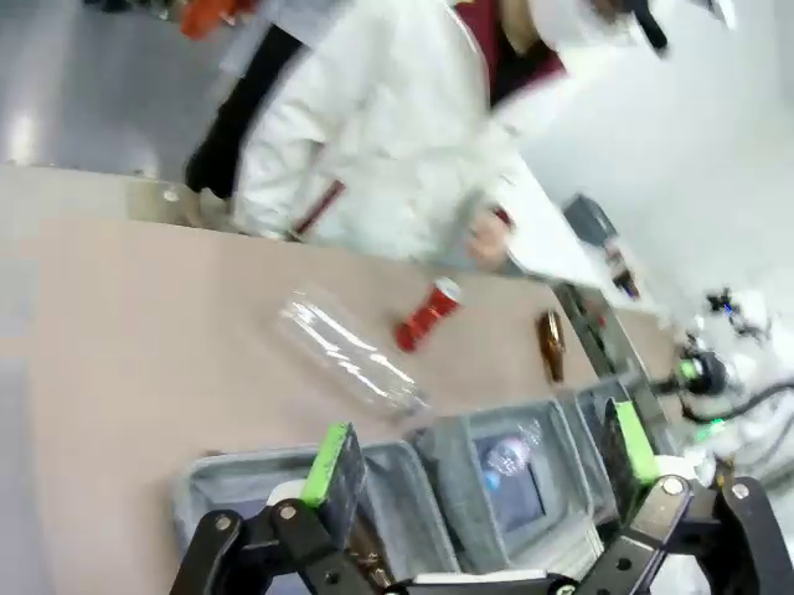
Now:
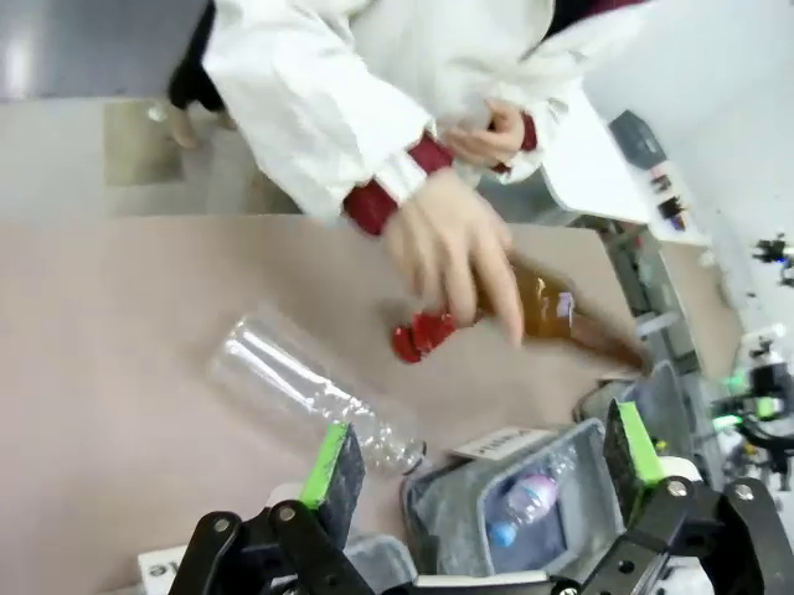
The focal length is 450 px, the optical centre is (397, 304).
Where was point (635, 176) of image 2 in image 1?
[587, 250]
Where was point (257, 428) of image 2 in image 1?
[306, 374]
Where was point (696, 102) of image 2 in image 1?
[646, 185]
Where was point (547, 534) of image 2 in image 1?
[526, 494]
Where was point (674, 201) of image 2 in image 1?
[627, 273]
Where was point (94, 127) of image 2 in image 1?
[117, 198]
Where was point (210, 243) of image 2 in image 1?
[271, 255]
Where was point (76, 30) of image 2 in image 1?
[99, 109]
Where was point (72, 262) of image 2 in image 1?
[176, 249]
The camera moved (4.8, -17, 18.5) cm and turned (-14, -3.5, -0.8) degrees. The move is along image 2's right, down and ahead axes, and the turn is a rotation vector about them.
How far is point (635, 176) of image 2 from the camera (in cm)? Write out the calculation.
Same point in image 1: (587, 250)
Lens distortion: too large to triangulate
Depth ≈ 168.6 cm
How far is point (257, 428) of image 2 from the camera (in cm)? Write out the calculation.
Same point in image 1: (306, 374)
Lens distortion: too large to triangulate
Depth ≈ 40.2 cm
